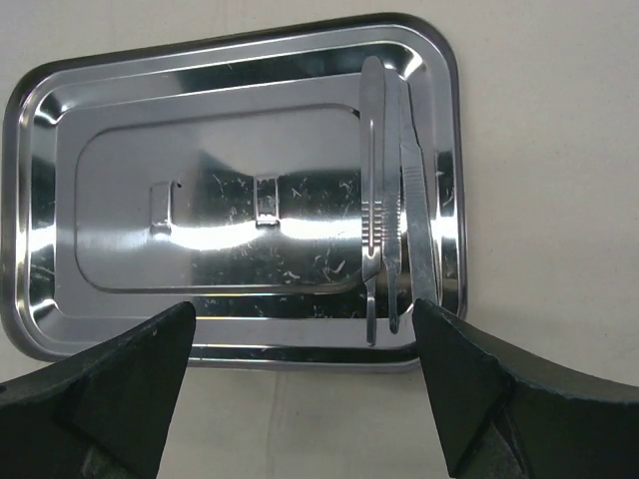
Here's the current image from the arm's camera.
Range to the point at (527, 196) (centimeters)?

I'd estimate 17.3 centimeters.

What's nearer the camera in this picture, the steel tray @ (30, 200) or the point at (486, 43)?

The point at (486, 43) is nearer the lens.

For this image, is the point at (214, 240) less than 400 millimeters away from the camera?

yes

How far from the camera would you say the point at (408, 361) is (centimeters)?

The camera is 17.9 centimeters from the point at (408, 361).

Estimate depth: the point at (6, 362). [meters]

I'd say 0.225 meters.

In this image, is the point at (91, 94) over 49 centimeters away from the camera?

no

